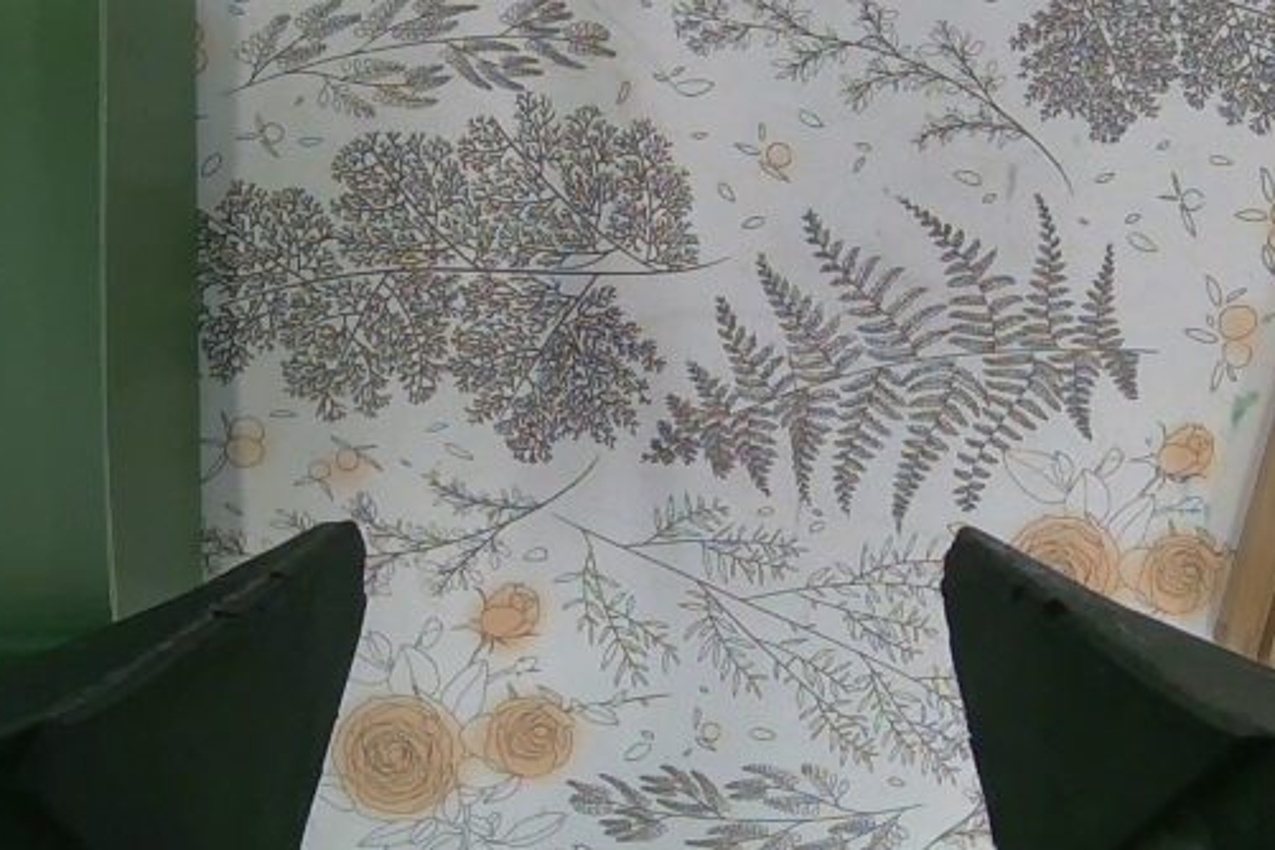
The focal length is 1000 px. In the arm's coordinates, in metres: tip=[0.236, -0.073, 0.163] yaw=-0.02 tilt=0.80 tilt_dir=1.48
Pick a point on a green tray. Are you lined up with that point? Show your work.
Green tray: pixel (21, 255)
Spot straight below the gripper: (612, 446)
Error right in the image: about -0.171 m
Error up in the image: about 0.054 m
Image right, in the arm's axes = (cos(yaw), sin(yaw)) = (cos(-0.02), sin(-0.02)) = (1.000, -0.020)
Image up, in the arm's axes = (-sin(yaw), cos(yaw)) = (0.020, 1.000)
Move = error right * image right + error up * image up = -0.171 * (1.000, -0.020) + 0.054 * (0.020, 1.000) = (-0.170, 0.057) m
Target = tip + move = (0.236, -0.073) + (-0.170, 0.057) = (0.066, -0.016) m
Length of the move = sqrt((-0.170)^2 + 0.057^2) = 0.179 m
Lined up (within 0.02 m)? 0.179 >= 0.02, so no
